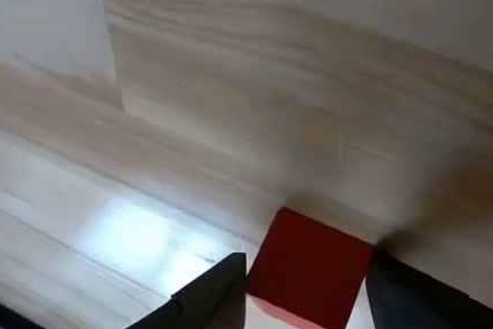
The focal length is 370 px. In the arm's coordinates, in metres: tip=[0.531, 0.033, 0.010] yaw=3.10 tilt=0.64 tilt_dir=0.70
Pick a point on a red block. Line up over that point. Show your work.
Red block: at (310, 269)
Where the gripper would land: (305, 270)
Error right in the image ≈ 0.004 m
Error up in the image ≈ 0.010 m
Image right, in the arm's axes = (cos(yaw), sin(yaw)) = (cos(3.10), sin(3.10)) = (-0.999, 0.042)
Image up, in the arm's axes = (-sin(yaw), cos(yaw)) = (-0.042, -0.999)
Move = error right × image right + error up × image up = 0.004 × (-0.999, 0.042) + 0.010 × (-0.042, -0.999) = (-0.004, -0.010) m
Target = tip + move = (0.531, 0.033) + (-0.004, -0.010) = (0.527, 0.023) m
Distance to move = √((-0.004)² + (-0.010)²) = 0.011 m
Lined up to begin with (within 0.02 m)? 0.011 < 0.02, so yes
